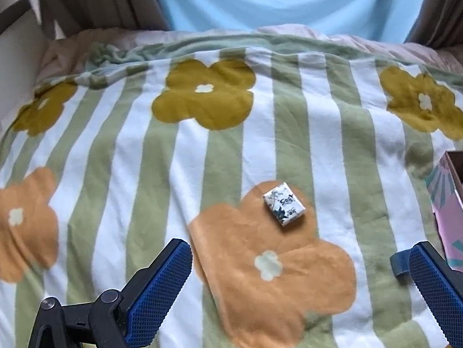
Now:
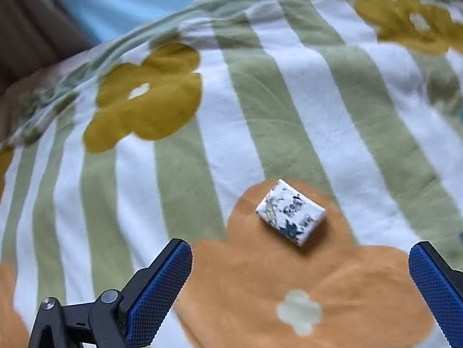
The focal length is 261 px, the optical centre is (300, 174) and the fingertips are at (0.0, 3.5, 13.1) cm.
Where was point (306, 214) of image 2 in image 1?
[293, 207]
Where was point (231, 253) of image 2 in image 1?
[239, 216]
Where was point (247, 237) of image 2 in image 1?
[252, 210]
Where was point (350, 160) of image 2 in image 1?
[332, 185]
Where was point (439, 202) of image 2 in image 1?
[382, 231]
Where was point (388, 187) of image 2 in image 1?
[351, 211]
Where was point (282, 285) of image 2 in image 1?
[263, 245]
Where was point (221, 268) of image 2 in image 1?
[230, 223]
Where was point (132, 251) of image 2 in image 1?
[173, 195]
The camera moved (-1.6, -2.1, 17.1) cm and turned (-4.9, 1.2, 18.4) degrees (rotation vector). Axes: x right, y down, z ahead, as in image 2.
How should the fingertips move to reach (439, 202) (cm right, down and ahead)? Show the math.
In image 1: (382, 231)
Lens distortion: too large to triangulate
Estimated depth ≈ 30.1 cm
Right of the camera ≈ 17.9 cm
Down from the camera ≈ 3.5 cm
From the fingertips = (right, down, depth) - fingertips = (17.9, 3.5, 30.1) - (0.0, 3.5, 13.1) = (17.9, 0.0, 17.0) cm
Between the fingers? no
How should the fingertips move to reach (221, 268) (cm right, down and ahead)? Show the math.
In image 1: (230, 223)
Lens distortion: too large to triangulate
Estimated depth ≈ 26.1 cm
Right of the camera ≈ -8.6 cm
Down from the camera ≈ 10.2 cm
From the fingertips = (right, down, depth) - fingertips = (-8.6, 10.2, 26.1) - (0.0, 3.5, 13.1) = (-8.6, 6.7, 13.0) cm
Between the fingers? no
